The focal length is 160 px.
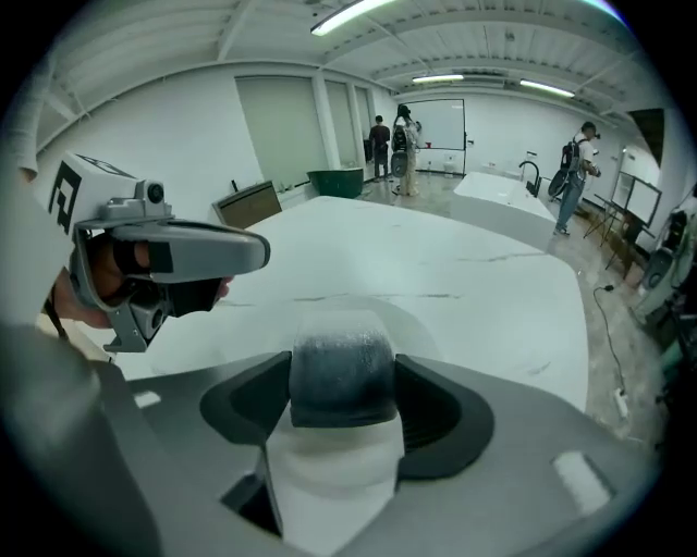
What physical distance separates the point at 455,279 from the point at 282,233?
0.370m

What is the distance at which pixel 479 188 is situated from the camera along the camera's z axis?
5.460ft

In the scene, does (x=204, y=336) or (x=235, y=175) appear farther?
(x=235, y=175)

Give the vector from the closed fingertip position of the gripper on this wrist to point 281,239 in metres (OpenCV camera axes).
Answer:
(-0.139, -0.135, 0.249)

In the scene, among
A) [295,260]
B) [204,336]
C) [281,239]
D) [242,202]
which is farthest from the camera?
[242,202]

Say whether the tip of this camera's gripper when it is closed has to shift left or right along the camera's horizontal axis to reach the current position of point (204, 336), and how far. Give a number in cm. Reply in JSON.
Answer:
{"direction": "left", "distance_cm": 19.5}

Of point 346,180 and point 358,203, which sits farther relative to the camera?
point 346,180

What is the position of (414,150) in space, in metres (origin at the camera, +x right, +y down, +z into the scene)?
(1.166, -2.136, 2.295)

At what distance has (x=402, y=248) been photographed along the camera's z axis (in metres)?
0.255

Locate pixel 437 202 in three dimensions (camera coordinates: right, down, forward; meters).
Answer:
(1.598, -1.279, 2.536)

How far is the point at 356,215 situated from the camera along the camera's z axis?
38.0cm

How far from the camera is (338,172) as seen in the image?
2.693 metres

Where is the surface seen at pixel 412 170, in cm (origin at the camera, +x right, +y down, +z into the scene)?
(117.9, -188.2, 252.7)

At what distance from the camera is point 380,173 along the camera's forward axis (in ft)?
13.209

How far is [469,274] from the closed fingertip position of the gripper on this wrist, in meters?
0.198

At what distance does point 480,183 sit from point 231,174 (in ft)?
11.792

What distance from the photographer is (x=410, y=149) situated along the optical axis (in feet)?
7.502

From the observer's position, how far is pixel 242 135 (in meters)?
1.863

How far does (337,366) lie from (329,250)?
0.734ft

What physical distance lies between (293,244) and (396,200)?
296.5cm

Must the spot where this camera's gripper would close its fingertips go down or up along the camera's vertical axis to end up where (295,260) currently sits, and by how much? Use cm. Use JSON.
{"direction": "up", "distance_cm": 8.0}

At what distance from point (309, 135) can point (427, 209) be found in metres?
2.801

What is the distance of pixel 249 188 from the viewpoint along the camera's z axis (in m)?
1.901

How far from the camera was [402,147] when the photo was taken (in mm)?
2330

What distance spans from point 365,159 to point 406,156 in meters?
1.969

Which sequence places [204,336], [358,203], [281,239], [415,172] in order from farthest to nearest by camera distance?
1. [415,172]
2. [358,203]
3. [281,239]
4. [204,336]
